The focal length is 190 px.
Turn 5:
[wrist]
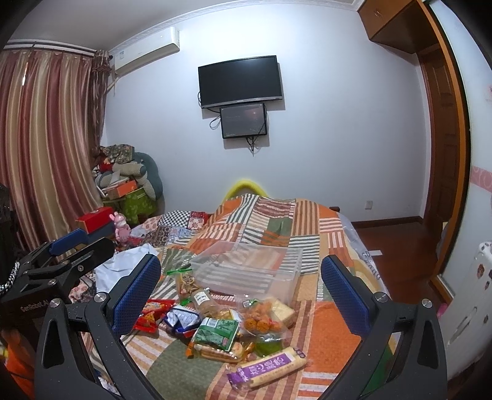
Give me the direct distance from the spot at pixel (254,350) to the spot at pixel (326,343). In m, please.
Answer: approx. 0.126 metres
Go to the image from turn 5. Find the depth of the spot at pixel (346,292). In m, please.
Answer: approx. 0.078 metres
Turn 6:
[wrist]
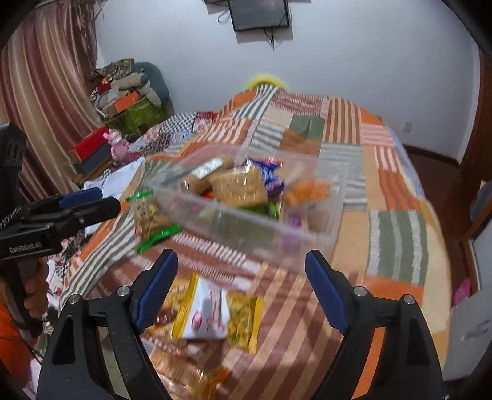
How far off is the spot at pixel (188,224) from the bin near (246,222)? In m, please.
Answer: approx. 0.111 metres
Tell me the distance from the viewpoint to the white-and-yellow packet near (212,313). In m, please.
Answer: approx. 0.148 metres
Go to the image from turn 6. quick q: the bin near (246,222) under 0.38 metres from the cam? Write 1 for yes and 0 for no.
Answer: 1
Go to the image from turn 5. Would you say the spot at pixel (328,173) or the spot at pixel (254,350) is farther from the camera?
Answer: the spot at pixel (328,173)
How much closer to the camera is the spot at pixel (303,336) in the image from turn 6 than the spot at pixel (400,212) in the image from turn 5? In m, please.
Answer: 1.454 metres
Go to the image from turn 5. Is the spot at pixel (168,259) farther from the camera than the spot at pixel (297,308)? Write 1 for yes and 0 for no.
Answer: 1
